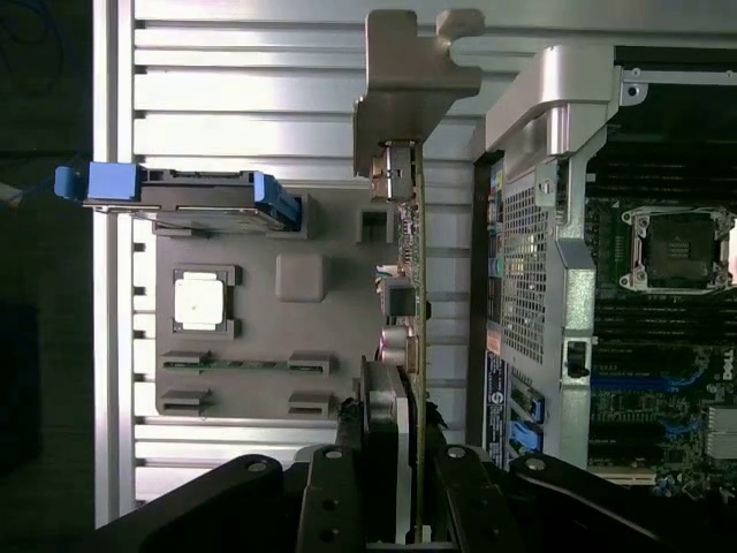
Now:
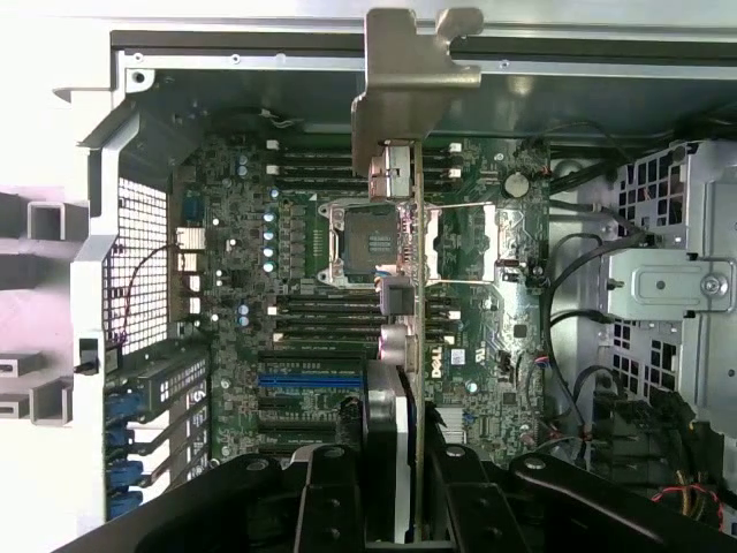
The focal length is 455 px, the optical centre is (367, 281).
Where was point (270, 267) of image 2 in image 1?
hidden
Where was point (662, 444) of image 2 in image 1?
out of view
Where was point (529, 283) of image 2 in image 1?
out of view
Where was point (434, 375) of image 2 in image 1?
[725, 377]
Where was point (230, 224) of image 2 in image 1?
hidden
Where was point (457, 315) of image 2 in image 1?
out of view
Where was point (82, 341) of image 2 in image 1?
[571, 345]
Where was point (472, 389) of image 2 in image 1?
out of view
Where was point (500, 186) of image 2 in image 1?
out of view
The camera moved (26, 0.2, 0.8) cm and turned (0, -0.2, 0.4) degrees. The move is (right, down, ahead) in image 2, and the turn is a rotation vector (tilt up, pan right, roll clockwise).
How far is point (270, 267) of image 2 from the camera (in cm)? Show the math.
In image 1: hidden, so can't triangulate
Estimated depth: about 37.2 cm
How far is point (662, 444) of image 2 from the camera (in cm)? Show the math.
In image 1: out of view, so can't triangulate
Estimated depth: about 31.0 cm
